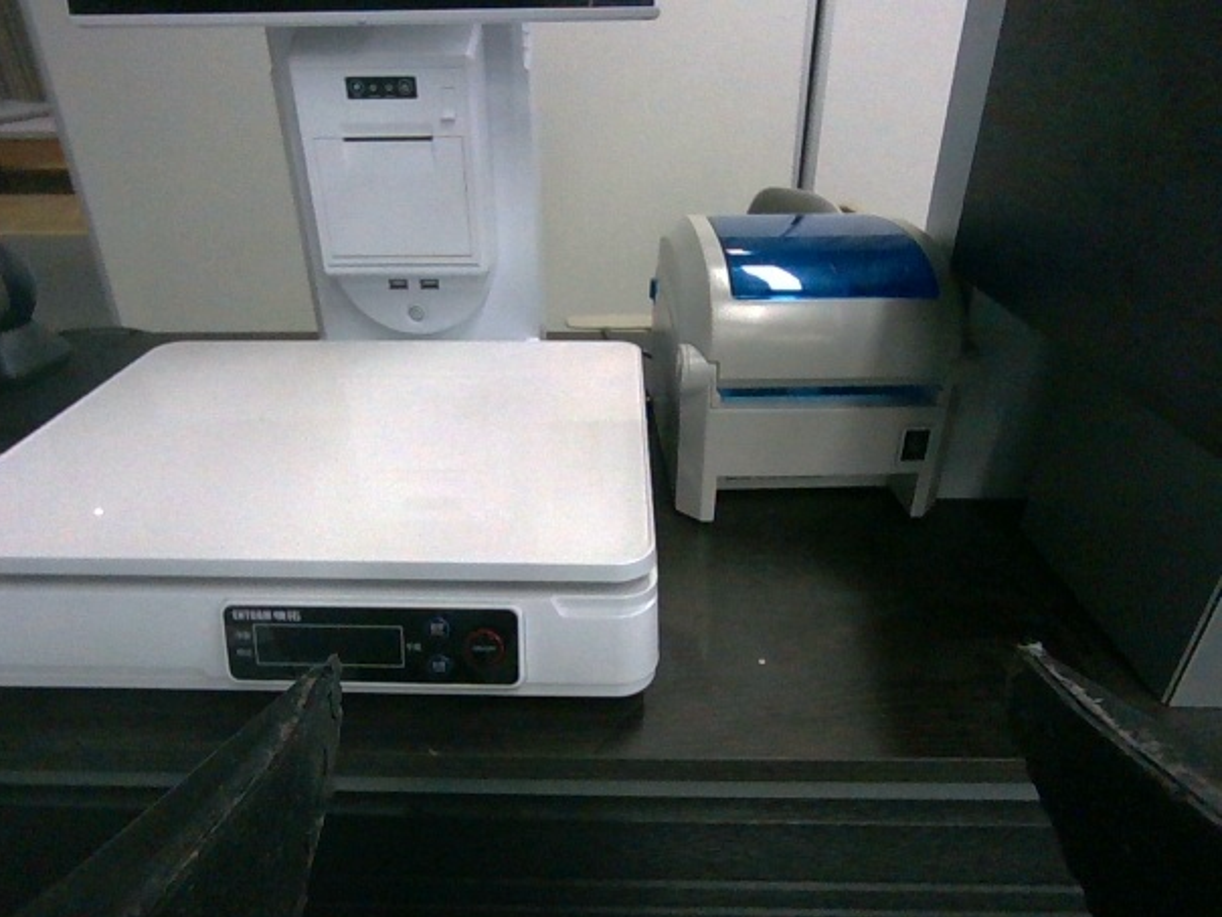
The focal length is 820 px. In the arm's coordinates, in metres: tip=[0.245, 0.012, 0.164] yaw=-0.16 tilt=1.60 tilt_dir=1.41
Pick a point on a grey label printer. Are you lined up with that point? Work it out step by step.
Grey label printer: pixel (810, 357)
Where the gripper would land if lowered straight down: below the image
Gap right in the image ≈ 0.116 m
Gap up in the image ≈ 0.393 m
Image right, in the arm's axes = (cos(yaw), sin(yaw)) = (cos(-0.16), sin(-0.16)) = (0.987, -0.159)
Image up, in the arm's axes = (-sin(yaw), cos(yaw)) = (0.159, 0.987)
Move = gap right * image right + gap up * image up = 0.116 * (0.987, -0.159) + 0.393 * (0.159, 0.987) = (0.177, 0.369) m
New position = tip + move = (0.245, 0.012) + (0.177, 0.369) = (0.422, 0.381) m
Length of the move = sqrt(0.177^2 + 0.369^2) = 0.409 m
Lined up (within 0.02 m)? 0.409 >= 0.02, so no
